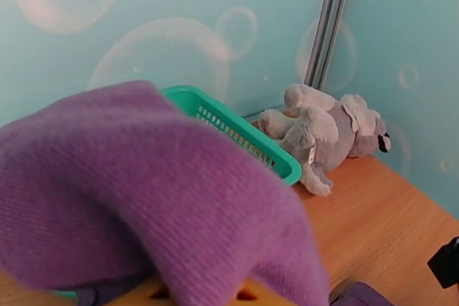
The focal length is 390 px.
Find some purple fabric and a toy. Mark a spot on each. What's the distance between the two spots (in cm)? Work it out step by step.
Purple fabric: at (107, 187), depth ≈ 7.8 cm
Toy: at (328, 129), depth ≈ 58.6 cm
Offset in the image plane ≈ 21.0 cm
Depth offset = 58.6 - 7.8 = 50.8 cm
Total distance = √(offset in the image plane² + depth offset²) = √(21.0² + 50.8²) = 55.0 cm
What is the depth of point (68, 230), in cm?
9.0
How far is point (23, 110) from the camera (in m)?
0.527
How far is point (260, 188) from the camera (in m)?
0.085
